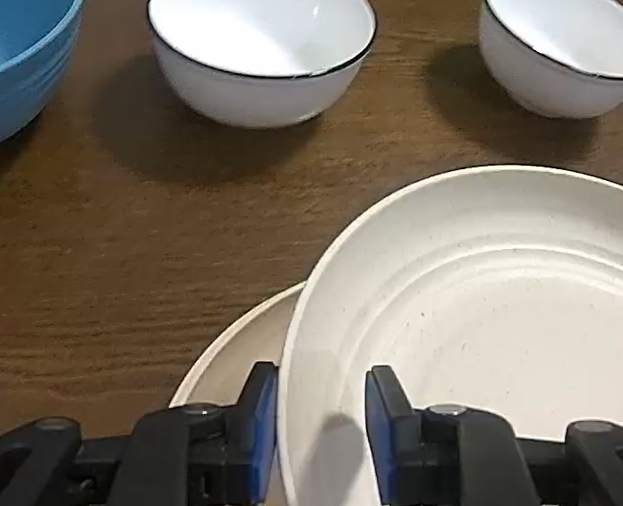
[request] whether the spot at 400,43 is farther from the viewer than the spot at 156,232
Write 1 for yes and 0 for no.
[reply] 1
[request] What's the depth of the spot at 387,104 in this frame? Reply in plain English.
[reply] It's 38.3 centimetres away.
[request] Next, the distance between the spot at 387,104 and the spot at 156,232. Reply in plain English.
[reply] Just about 16.1 centimetres.
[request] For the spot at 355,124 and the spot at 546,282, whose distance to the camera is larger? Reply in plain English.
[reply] The spot at 355,124, it's more distant.
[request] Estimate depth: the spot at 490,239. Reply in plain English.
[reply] Its depth is about 21.6 centimetres.
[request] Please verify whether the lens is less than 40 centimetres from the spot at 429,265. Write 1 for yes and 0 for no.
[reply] 1
